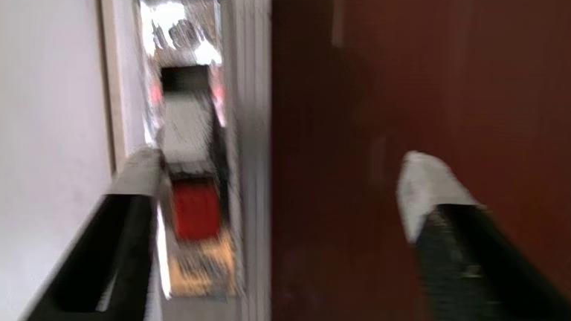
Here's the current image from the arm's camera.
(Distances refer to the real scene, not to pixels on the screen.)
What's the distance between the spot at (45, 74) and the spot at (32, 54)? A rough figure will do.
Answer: 2 cm
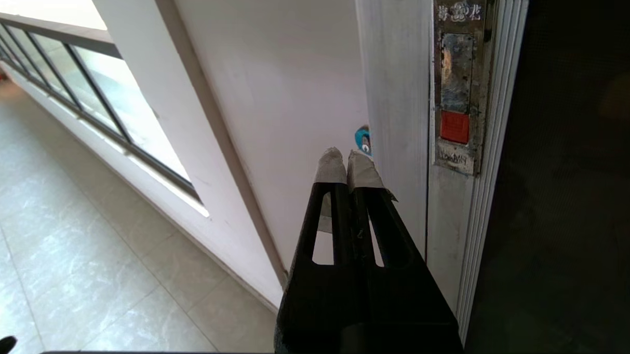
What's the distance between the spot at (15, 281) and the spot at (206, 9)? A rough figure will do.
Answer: 262 cm
